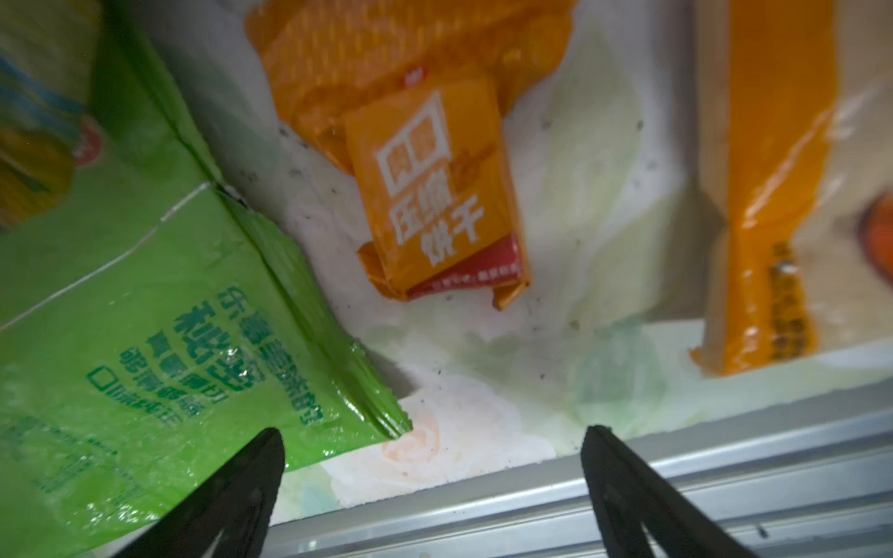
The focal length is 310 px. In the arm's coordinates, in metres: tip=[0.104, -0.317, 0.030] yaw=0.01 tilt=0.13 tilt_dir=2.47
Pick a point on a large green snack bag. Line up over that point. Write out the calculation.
Large green snack bag: at (175, 342)
Spot straight below the gripper: (438, 397)
Gap right in the picture ≈ -0.087 m
Gap up in the picture ≈ 0.022 m
Picture right, in the arm's axes = (cos(yaw), sin(yaw)) = (cos(0.01), sin(0.01)) = (1.000, 0.010)
Picture up, in the arm's axes = (-sin(yaw), cos(yaw)) = (-0.010, 1.000)
Move = gap right × picture right + gap up × picture up = -0.087 × (1.000, 0.010) + 0.022 × (-0.010, 1.000) = (-0.087, 0.021) m
New position = tip + move = (0.104, -0.317) + (-0.087, 0.021) = (0.017, -0.296) m
Length of the move = √((-0.087)² + 0.021²) = 0.089 m
Lined up to begin with (within 0.02 m)? 0.089 ≥ 0.02, so no
